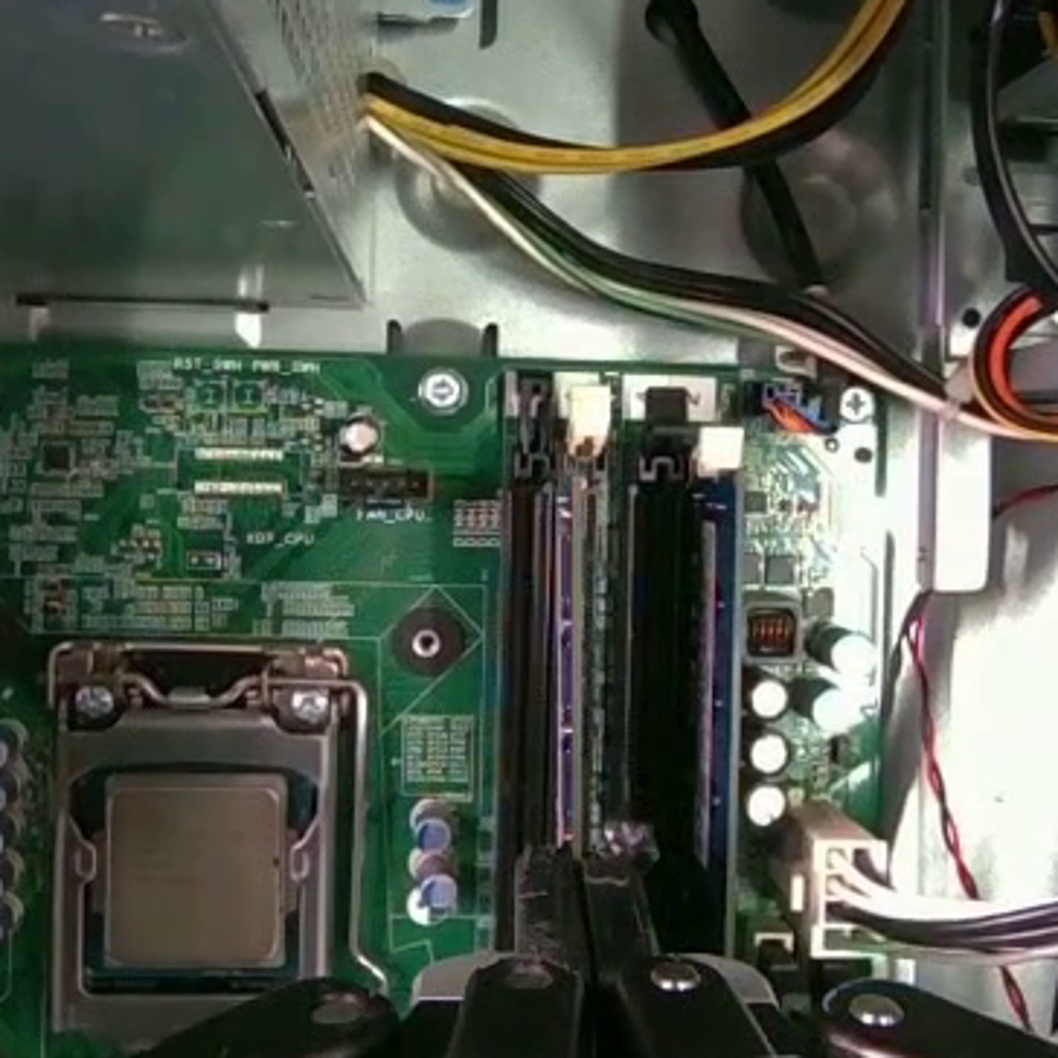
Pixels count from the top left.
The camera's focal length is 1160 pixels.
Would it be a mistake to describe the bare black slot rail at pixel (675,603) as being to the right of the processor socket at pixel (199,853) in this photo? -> no
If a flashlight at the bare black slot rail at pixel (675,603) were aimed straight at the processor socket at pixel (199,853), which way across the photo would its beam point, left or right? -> left
